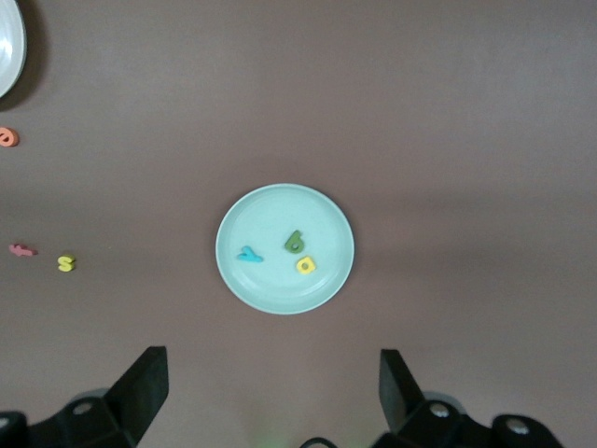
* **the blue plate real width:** 20 centimeters
